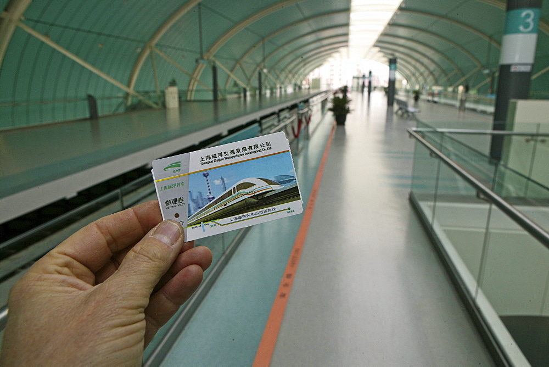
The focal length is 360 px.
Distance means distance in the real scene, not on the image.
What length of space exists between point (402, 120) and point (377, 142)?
8261mm

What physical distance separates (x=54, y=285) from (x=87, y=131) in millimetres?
9345

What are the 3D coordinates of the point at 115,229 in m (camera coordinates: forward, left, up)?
(1.26, 0.56, -0.16)

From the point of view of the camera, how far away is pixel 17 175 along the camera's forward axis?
14.8ft

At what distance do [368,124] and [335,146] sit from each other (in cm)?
659

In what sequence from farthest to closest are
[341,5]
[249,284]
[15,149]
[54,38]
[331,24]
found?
[331,24] → [341,5] → [54,38] → [15,149] → [249,284]

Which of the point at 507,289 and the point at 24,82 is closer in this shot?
the point at 507,289

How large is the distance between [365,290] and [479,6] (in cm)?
2894

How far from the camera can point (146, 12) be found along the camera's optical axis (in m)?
18.7

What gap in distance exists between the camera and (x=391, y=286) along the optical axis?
12.2 ft

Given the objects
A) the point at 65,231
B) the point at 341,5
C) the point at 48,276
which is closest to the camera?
the point at 48,276

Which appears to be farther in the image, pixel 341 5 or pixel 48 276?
pixel 341 5

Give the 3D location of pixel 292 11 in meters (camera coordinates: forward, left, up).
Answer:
(28.09, -1.45, 13.57)

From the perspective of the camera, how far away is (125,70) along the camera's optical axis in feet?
70.9

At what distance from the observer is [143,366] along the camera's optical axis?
253 cm

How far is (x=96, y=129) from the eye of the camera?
9578 millimetres

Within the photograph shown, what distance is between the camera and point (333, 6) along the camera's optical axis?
2834 cm

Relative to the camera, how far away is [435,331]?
3.06 m

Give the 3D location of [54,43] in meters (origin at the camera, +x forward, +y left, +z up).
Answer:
(14.40, 8.91, 5.67)

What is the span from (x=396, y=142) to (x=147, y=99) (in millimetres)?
11515

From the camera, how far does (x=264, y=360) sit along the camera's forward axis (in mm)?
2766

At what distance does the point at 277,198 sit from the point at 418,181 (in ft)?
17.9

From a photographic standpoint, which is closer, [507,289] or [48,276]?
[48,276]
